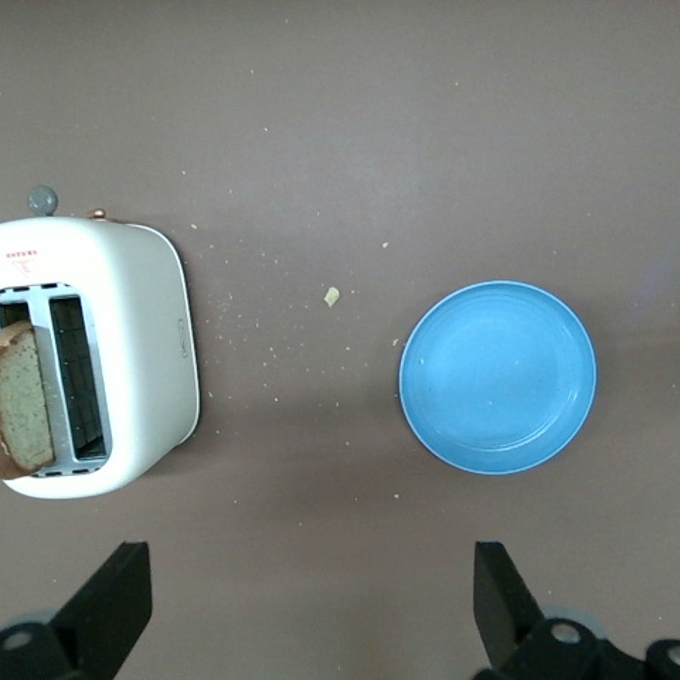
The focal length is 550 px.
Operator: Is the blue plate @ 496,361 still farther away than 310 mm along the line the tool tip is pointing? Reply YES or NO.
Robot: YES
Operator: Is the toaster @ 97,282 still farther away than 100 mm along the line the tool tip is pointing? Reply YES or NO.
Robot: YES
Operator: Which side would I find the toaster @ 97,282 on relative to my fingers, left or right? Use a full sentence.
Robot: To center on the toaster @ 97,282, the arm must translate left.
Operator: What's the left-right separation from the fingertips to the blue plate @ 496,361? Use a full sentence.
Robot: The off-center distance of the blue plate @ 496,361 from the gripper centerline is 6 in to the right.
